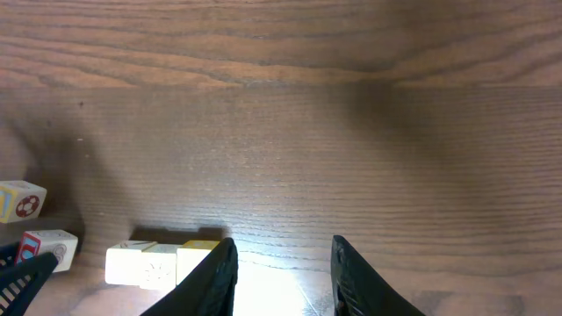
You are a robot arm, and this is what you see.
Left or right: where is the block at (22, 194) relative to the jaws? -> left
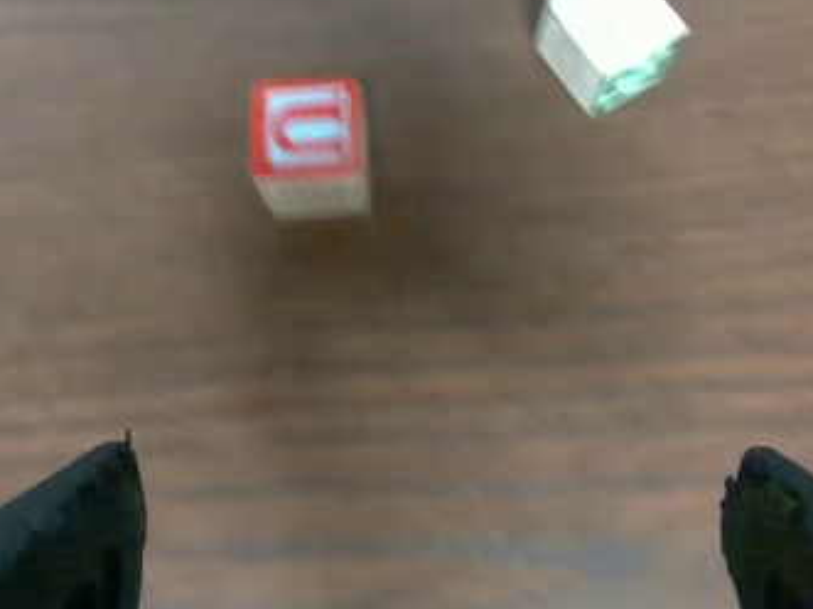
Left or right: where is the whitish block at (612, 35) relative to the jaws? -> right
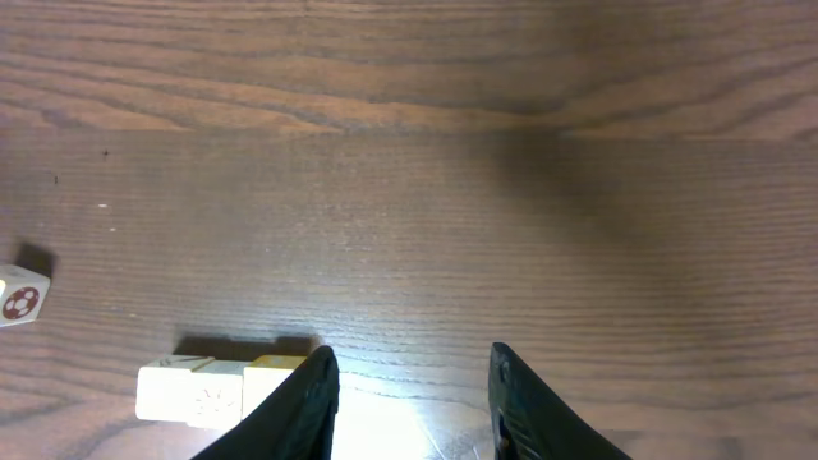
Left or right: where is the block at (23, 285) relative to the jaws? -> left
